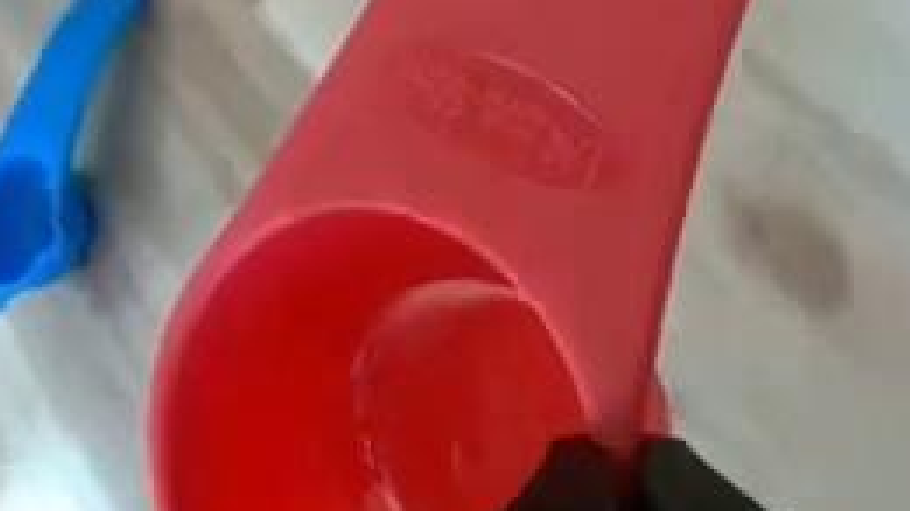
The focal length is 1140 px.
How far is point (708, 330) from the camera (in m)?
0.287
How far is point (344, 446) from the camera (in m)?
0.135
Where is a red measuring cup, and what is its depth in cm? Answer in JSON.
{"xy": [421, 309], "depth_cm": 12.7}
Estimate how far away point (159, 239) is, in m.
0.404
